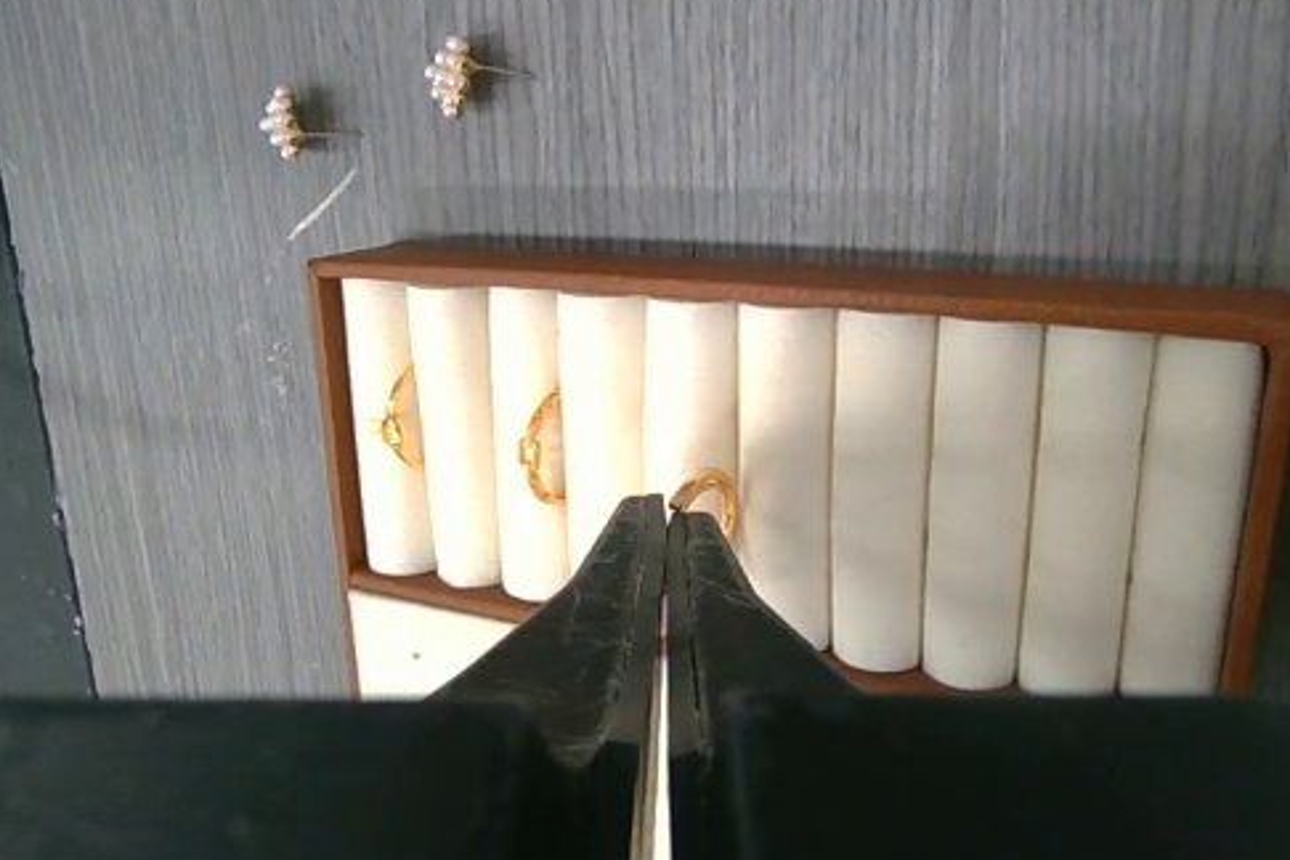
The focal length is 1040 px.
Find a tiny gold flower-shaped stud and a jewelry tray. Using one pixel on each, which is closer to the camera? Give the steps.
Tiny gold flower-shaped stud: pixel (452, 72), depth ≈ 17.8 cm
Jewelry tray: pixel (1007, 484), depth ≈ 14.5 cm
Depths: 14.5 < 17.8
Answer: jewelry tray
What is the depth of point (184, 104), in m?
0.22
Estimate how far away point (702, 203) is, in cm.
17.5
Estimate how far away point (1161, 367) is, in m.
0.13
